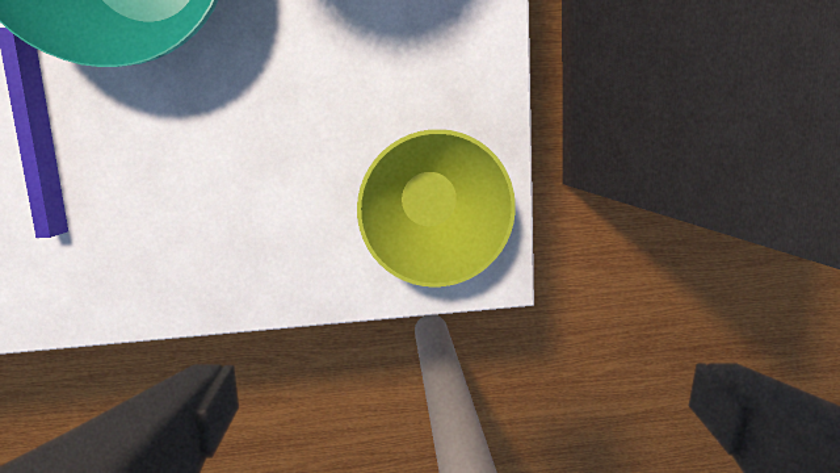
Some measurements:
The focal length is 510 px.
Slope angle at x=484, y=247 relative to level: 66°
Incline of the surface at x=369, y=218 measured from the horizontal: 66°
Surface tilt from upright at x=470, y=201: 32°
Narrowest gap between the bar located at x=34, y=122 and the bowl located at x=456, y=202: 0.241 meters
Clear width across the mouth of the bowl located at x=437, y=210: 0.110 meters
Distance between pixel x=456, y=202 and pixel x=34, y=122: 0.327 meters
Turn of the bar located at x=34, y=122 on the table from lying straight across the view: 89°
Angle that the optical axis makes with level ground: 77°
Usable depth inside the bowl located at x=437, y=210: 0.060 meters
